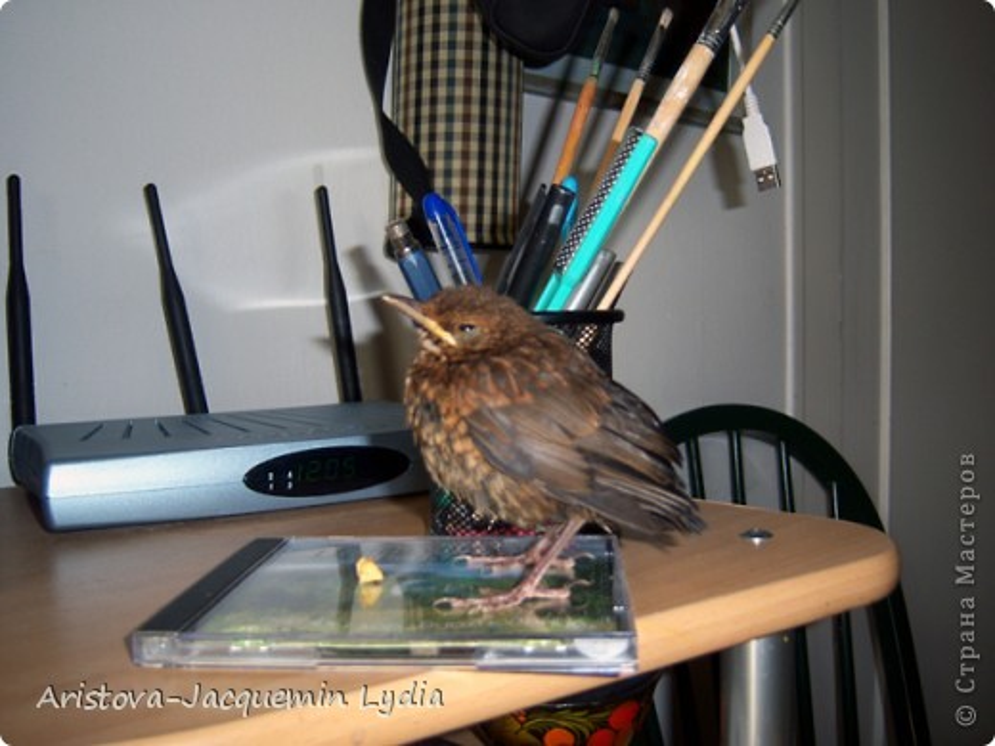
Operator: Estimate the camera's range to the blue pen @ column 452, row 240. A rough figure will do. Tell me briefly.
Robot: Approximately 40 cm.
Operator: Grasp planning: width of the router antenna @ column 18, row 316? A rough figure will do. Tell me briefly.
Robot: Maybe 1 cm.
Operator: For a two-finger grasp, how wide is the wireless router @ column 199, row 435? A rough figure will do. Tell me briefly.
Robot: 18 cm wide.
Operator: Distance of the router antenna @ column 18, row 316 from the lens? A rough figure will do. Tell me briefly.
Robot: About 45 cm.
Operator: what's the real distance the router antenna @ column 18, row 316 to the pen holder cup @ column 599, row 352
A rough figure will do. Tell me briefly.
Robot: Around 29 cm, point to point.
